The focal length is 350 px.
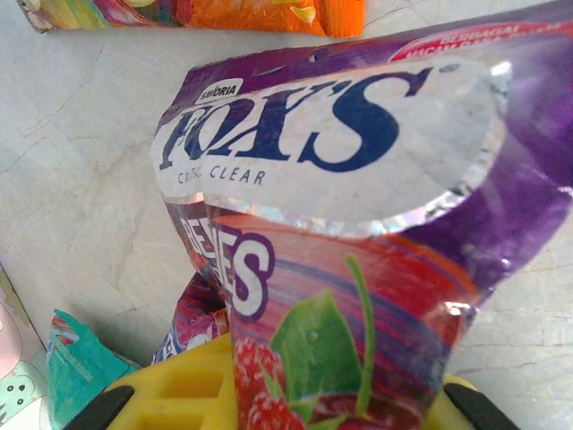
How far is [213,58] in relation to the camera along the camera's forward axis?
0.14 meters

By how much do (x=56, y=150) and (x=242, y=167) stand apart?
17.2 cm

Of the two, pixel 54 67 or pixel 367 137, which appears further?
pixel 54 67

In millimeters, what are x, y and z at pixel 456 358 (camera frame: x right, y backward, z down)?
(66, -132, 54)

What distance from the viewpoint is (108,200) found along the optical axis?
0.19 metres

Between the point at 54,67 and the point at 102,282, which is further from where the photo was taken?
the point at 102,282

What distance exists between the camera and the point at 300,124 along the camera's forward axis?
70 mm

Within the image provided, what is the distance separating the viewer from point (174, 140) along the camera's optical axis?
9.6cm

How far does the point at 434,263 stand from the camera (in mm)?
52

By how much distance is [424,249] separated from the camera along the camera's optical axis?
52mm

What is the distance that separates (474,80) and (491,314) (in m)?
0.10

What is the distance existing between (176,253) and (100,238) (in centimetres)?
5.6

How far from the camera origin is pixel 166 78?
5.83 inches

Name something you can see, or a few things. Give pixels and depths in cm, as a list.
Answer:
- small purple packet [340, 179]: 5.9 cm

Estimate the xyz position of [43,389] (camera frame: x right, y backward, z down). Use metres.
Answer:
(-0.185, -0.269, 0.134)

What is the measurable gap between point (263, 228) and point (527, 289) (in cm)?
10.1

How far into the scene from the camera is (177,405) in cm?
5.9

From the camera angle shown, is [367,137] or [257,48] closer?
[367,137]
